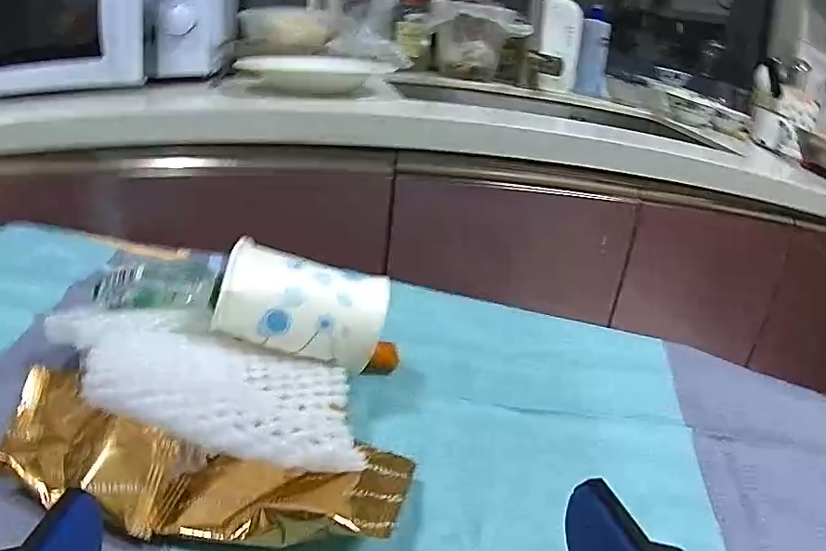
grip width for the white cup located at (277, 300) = 0.046m.
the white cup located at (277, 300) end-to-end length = 0.077m.
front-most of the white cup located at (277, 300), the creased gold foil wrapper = The creased gold foil wrapper.
